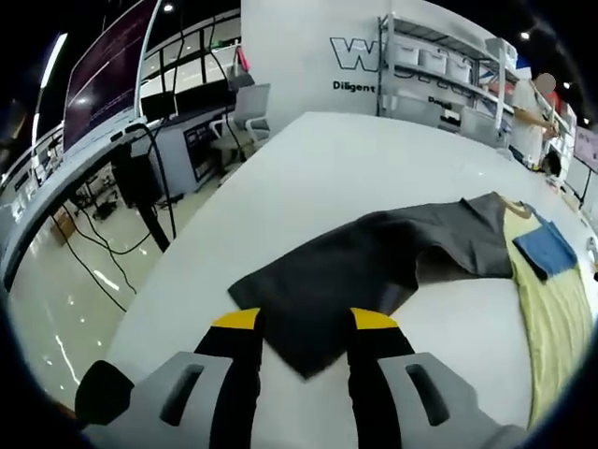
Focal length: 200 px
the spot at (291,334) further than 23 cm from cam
no

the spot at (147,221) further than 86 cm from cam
no

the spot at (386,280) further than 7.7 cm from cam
yes

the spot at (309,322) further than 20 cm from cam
no

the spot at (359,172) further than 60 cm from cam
no

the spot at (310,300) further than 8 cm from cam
yes

